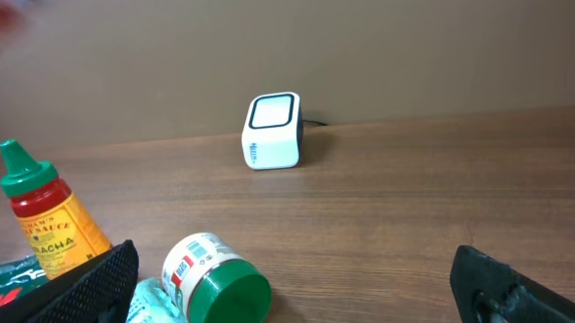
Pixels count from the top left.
right of the claw: the small white box @ <271, 135>? Yes or no? -> No
How far should the hand move laterally to line up with the green packet @ <6, 281>, in inches? Positive means right. -> -13
In the tool frame, where vertically is the green packet @ <6, 281> compared with the gripper's line of pointing, in inches? Use signs: + is up. -> -9
how far till the fingertips are even with the green packet @ <6, 281>
Use inches. -> 7
